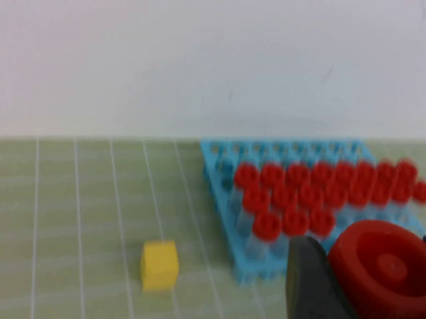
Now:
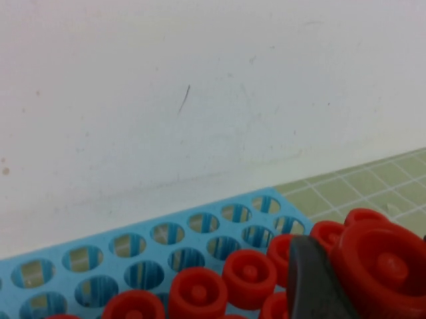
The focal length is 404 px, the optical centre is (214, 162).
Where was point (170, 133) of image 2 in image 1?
[311, 97]
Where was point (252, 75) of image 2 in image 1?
[368, 73]
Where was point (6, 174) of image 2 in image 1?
[229, 100]
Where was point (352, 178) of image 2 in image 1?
[412, 149]
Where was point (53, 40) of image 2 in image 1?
[276, 42]
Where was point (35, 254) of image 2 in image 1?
[238, 142]
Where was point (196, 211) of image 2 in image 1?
[315, 142]
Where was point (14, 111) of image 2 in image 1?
[246, 72]
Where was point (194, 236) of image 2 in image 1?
[313, 155]
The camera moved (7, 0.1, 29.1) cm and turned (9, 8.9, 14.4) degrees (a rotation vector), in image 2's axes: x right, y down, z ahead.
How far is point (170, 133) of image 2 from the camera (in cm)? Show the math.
Same point in image 1: (311, 97)
Lens distortion: small
Without the rotation = (311, 97) rotated by (-9, -8.9, -14.4) degrees = (235, 148)
Shift in x = 235 − 170 = 65 px
Pixels from centre = 235 − 214 = 21 px
Depth = (focal length × move right − pixels from centre × move ahead) / shift = (404 × 7 − 21 × 29.1) / 65 = (2828 − 611.1) / 65 = 2216.9 / 65 = 34.1 cm
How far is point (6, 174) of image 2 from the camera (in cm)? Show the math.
Same point in image 1: (229, 100)
Lens distortion: small
Without the rotation = (229, 100) rotated by (-9, -8.9, -14.4) degrees = (159, 169)
Shift in x = 159 − 6 = 153 px
Pixels from centre = 159 − 214 = -55 px
Depth = (focal length × move right − pixels from centre × move ahead) / shift = (404 × 7 − (-55) × 29.1) / 153 = (2828 − (-1600.5)) / 153 = 4428.5 / 153 = 28.9 cm
